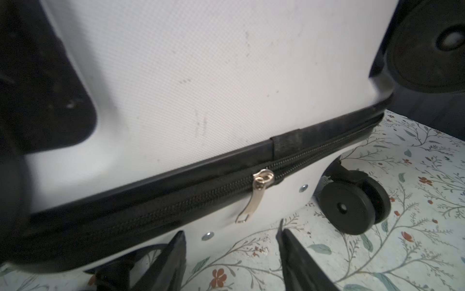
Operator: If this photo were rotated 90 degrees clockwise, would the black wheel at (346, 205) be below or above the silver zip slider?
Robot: below
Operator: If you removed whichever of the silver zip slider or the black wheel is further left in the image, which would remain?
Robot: the black wheel
